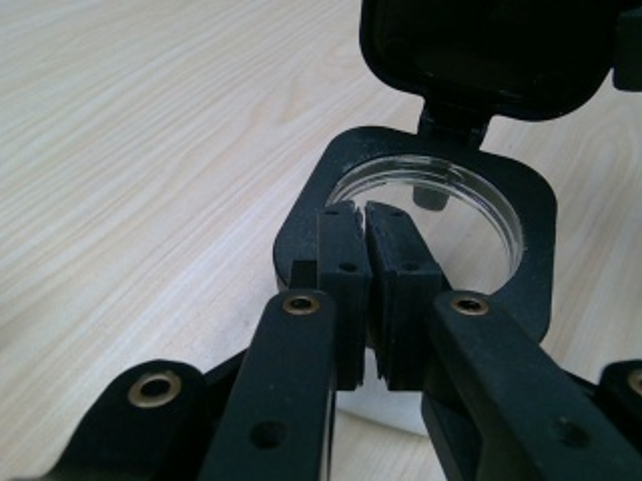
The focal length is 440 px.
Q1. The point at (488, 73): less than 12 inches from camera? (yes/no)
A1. yes

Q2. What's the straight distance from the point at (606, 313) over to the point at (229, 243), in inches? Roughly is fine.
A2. 7 inches

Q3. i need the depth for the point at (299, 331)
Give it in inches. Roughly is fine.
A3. 3 inches

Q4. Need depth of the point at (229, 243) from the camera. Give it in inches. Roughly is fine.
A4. 9 inches

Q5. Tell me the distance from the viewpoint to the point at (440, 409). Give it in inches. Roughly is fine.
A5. 3 inches

